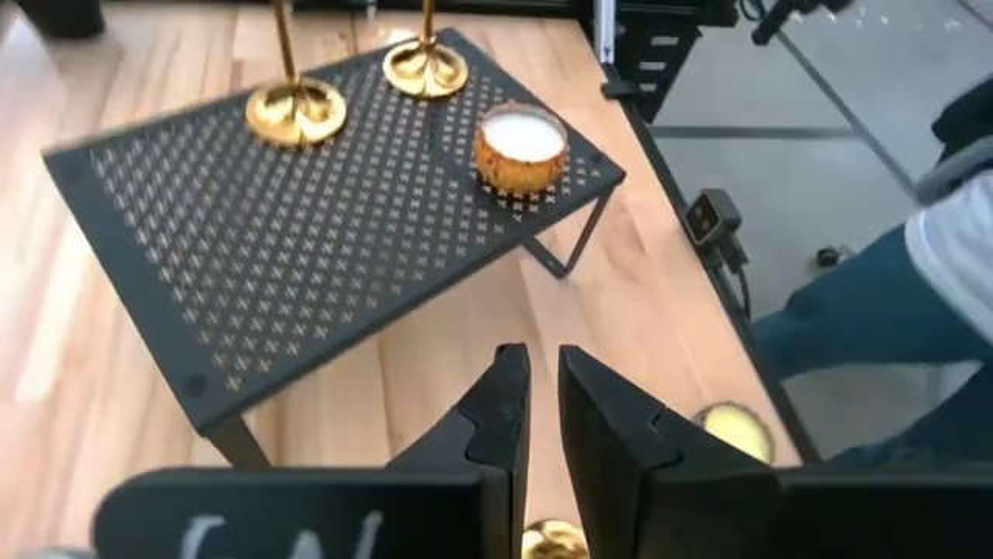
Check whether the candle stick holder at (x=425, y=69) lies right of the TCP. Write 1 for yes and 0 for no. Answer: 0
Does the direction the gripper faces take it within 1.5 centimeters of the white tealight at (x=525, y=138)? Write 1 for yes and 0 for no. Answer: 0
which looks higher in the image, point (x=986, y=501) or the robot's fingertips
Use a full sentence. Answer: In the image, the robot's fingertips appear higher than point (x=986, y=501).
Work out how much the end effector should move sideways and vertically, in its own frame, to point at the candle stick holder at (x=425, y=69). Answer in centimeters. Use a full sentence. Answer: To center the candle stick holder at (x=425, y=69) on the tool axis, the gripper moves 7.1 centimeters to the left and 8.1 centimeters up.
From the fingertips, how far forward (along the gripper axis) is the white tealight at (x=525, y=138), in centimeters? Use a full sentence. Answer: The axial distance from the jaws to the white tealight at (x=525, y=138) is 24.7 centimeters.
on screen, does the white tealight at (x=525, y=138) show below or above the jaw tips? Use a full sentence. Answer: In the shot, the white tealight at (x=525, y=138) is above the jaw tips.
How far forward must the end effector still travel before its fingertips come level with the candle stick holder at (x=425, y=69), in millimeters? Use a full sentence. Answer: The approach-axis offset between the TCP and the candle stick holder at (x=425, y=69) is 334 millimeters.
